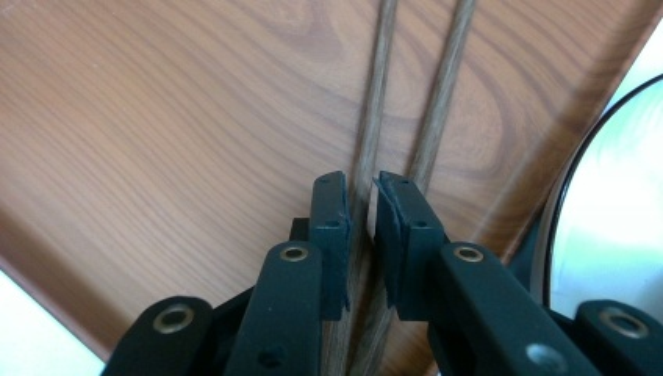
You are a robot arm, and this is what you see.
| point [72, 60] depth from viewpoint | 11.8 centimetres |
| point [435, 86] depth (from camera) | 13.0 centimetres |
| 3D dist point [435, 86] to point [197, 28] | 9.2 centimetres |
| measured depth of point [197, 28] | 12.5 centimetres |
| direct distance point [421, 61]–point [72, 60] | 12.6 centimetres |
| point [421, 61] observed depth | 13.2 centimetres |
